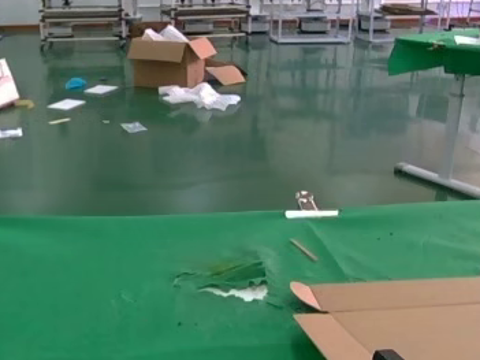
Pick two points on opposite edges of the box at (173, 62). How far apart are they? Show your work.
Real size ≈ 63.4 cm
Endpoints: (132, 63), (204, 62)
Size in pixels = √((204 - 132)² + (63 - 62)²) = 72 px
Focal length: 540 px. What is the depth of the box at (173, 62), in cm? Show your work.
Depth = focal length × real size / size in pixels = 540 × 63.4 / 72 = 475.5 cm
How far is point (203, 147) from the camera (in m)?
3.395
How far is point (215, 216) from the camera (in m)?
0.764
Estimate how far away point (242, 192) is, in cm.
276.4
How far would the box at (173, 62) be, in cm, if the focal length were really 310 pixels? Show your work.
Depth = focal length × real size / size in pixels = 310 × 63.4 / 72 = 273.0 cm
